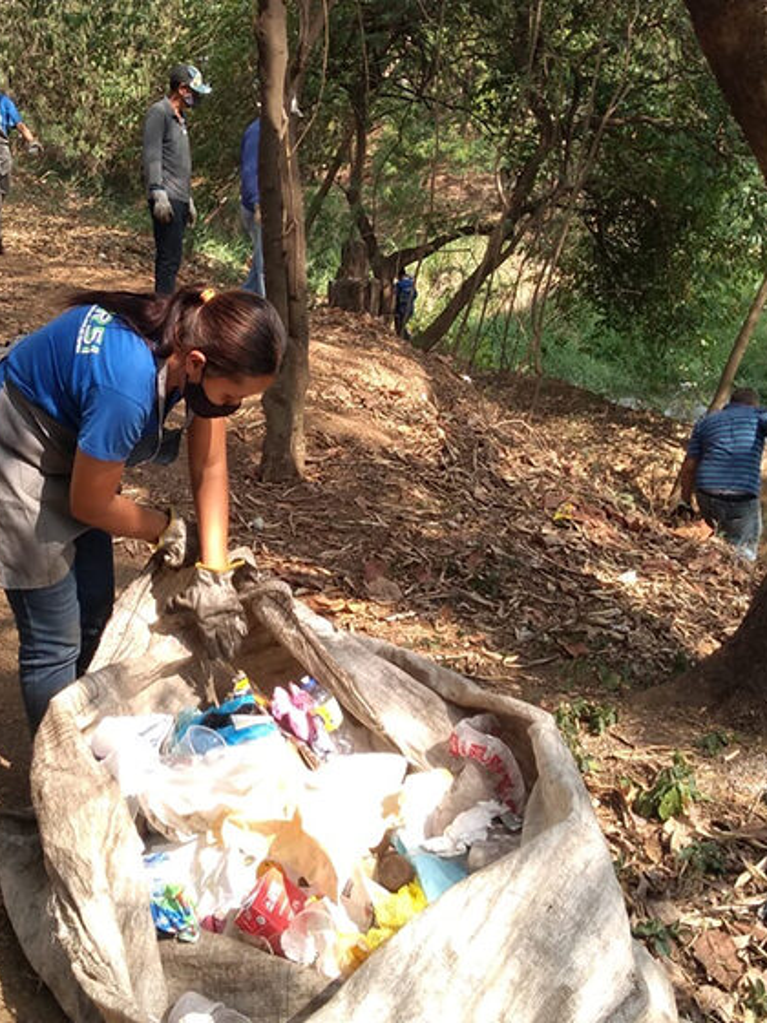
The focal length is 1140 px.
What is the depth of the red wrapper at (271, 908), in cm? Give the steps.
Edge pixels: (283, 870), (249, 938)
Physical size: about 16.1 cm
Apparent size = sqrt((283 - 249)^2 + (938 - 870)^2) = 76 px
Depth = focal length * physical size / apparent size = 1140 * 16.1 / 76 = 241.5 cm
